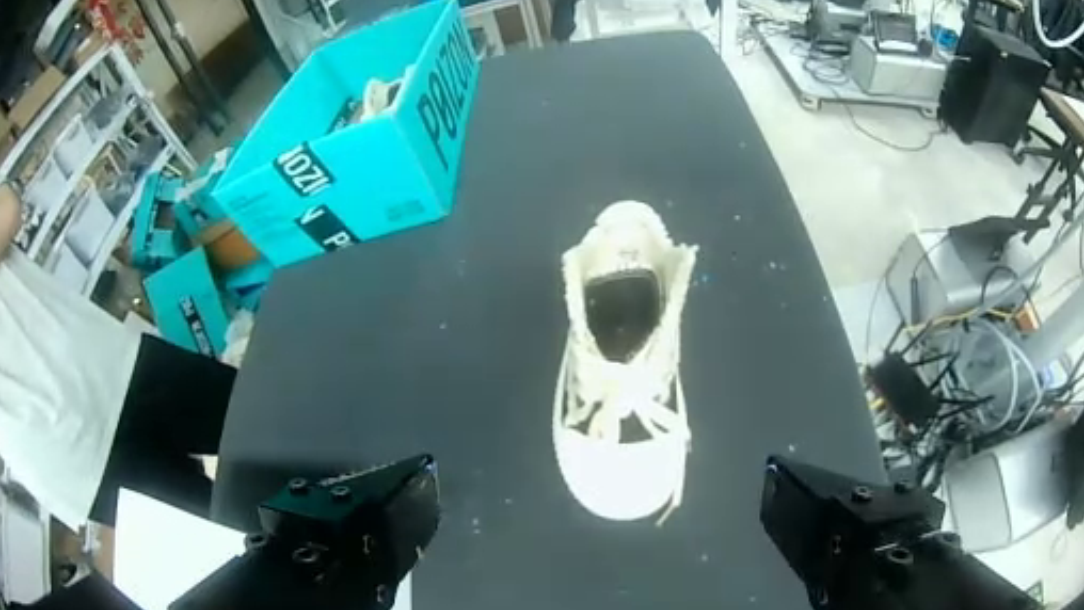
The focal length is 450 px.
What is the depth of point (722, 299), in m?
0.395
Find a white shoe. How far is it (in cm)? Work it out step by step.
Position in the image: (619, 423)
Opposite edges: (564, 359), (677, 364)
Apparent size = √((677 − 564)² + (364 − 359)²) = 113 px
Real size ≈ 7.5 cm
Depth = focal length × real size / apparent size = 450 × 7.5 / 113 = 29.9 cm
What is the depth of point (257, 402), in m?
0.400
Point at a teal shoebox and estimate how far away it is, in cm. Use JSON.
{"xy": [316, 182], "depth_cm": 40.8}
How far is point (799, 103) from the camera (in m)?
1.696
